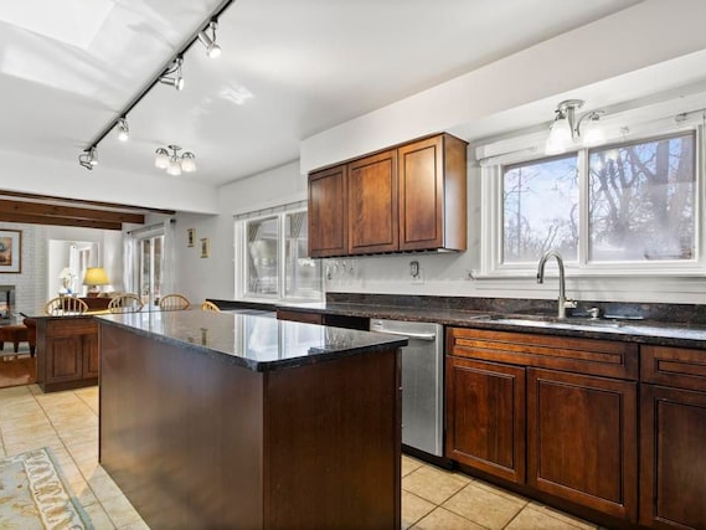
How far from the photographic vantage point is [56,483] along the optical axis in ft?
7.35

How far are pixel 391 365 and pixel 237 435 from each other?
0.58 metres

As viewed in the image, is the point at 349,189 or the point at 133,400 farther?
the point at 349,189

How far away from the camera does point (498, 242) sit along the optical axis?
293cm

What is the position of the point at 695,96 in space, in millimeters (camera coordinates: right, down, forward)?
(1699, -838, 2139)

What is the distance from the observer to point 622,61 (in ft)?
6.71

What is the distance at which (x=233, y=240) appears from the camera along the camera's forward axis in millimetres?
5461

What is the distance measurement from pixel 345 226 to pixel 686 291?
2202 mm

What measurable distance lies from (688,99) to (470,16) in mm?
1171

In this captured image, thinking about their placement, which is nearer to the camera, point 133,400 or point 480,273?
point 133,400

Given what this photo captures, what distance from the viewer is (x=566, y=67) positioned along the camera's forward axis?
7.26 ft

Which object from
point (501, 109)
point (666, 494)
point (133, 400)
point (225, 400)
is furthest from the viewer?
point (501, 109)

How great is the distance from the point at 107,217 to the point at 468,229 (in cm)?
667

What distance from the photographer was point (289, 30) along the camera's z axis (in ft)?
7.04

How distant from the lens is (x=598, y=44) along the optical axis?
2108 millimetres

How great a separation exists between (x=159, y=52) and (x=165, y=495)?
7.31 ft

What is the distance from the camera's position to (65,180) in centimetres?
441

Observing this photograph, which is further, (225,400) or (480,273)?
(480,273)

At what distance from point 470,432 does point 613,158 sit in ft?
5.80

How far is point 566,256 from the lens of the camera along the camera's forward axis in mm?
2654

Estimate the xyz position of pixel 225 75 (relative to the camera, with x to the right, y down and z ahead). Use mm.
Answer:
(-794, -1178, 2590)

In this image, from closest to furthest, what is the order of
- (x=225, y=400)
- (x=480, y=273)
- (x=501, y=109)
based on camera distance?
(x=225, y=400), (x=501, y=109), (x=480, y=273)

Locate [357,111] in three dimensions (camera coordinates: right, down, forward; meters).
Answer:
(0.04, -1.18, 3.22)
